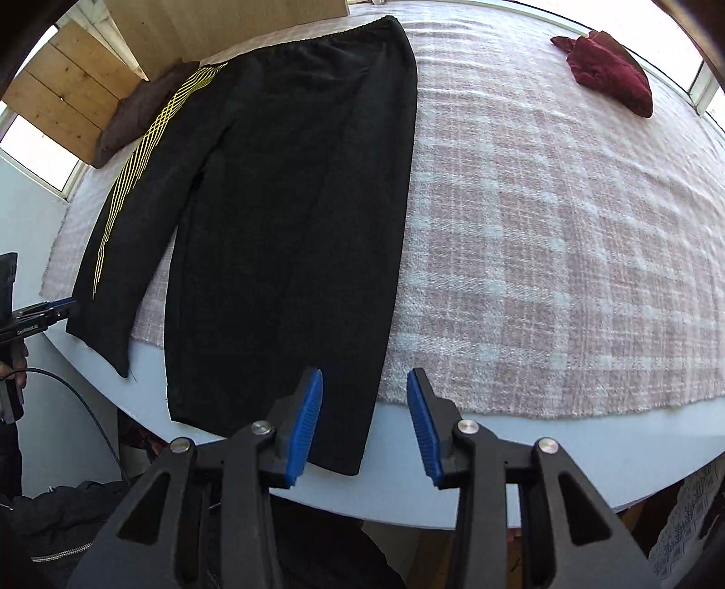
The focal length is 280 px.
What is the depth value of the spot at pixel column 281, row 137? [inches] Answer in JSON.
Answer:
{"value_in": 7.4}
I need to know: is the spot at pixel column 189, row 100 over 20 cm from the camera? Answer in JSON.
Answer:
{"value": true}
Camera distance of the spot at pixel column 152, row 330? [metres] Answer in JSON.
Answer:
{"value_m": 0.170}
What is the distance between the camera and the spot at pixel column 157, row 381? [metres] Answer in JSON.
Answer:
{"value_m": 0.160}
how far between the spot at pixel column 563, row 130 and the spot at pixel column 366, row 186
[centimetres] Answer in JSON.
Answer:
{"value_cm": 16.8}
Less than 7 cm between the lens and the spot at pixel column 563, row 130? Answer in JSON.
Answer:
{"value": false}
